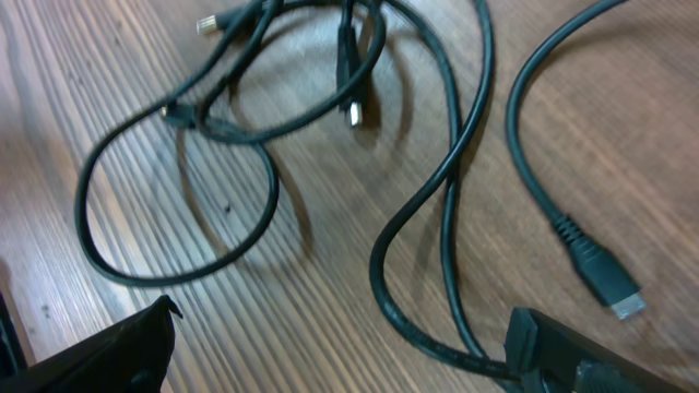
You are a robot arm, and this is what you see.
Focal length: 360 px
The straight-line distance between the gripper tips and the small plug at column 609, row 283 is 0.113 metres.
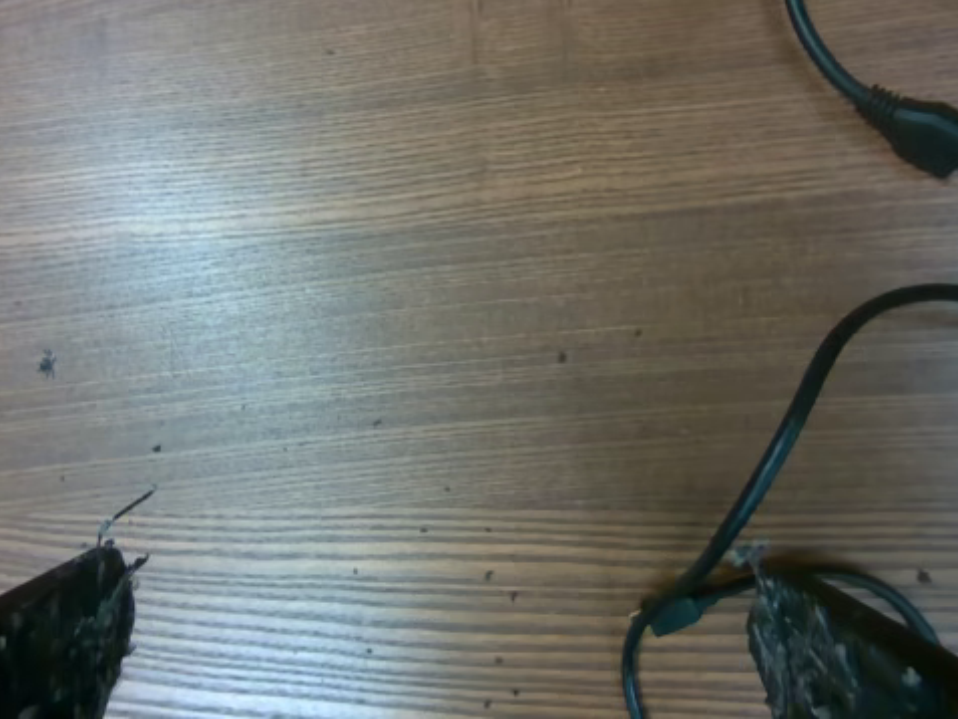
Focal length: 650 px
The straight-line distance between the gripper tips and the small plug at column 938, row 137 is 0.262 metres.
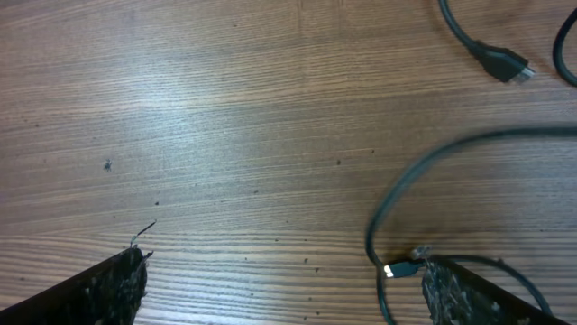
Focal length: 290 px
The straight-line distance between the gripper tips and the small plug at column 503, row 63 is 0.261 metres.
